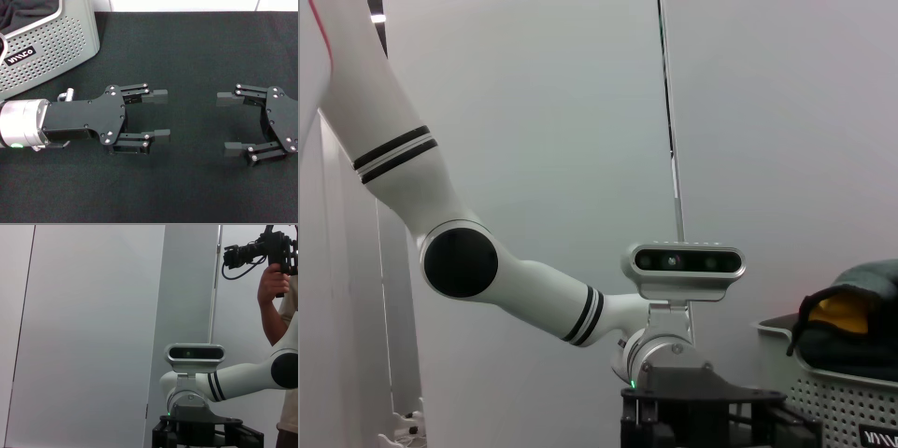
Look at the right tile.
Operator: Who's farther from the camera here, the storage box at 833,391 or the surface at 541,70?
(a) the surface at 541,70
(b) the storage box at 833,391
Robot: (a)
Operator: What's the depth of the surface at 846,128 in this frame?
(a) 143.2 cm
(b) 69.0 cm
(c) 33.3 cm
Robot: (b)
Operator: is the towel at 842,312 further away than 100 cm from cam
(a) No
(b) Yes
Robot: (a)
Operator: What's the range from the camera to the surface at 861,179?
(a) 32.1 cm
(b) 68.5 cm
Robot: (b)
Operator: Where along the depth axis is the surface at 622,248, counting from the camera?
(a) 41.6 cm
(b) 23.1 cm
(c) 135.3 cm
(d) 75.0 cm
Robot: (d)
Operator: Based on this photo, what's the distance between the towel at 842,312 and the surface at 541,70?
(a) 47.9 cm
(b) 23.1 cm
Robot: (a)
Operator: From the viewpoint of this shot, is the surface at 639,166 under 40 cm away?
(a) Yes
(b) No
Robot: (b)
